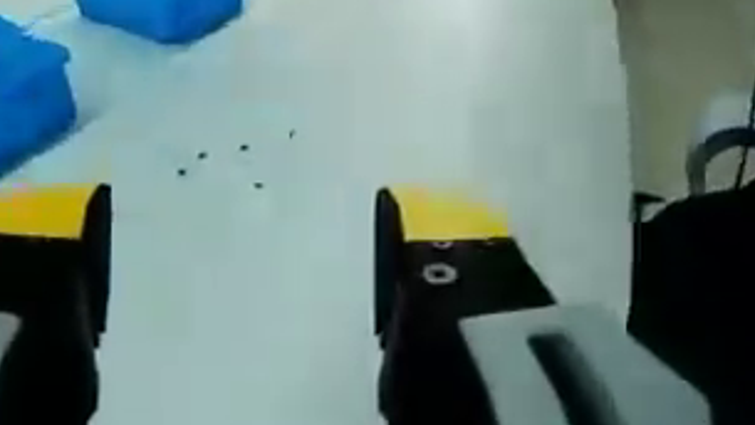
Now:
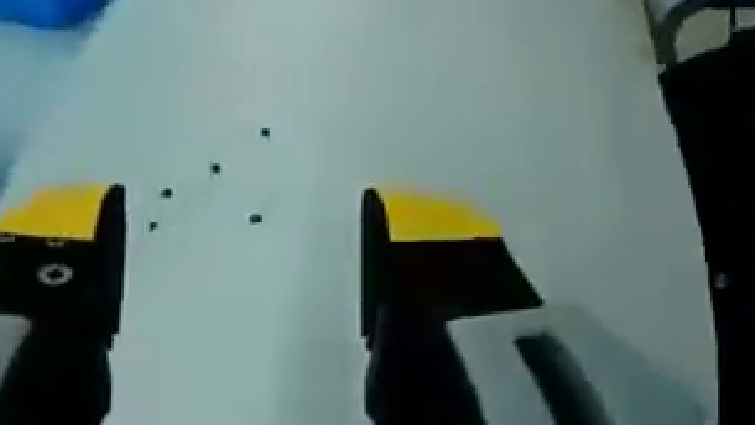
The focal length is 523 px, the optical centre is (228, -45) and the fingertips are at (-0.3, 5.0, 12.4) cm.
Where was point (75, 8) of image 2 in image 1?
[183, 32]
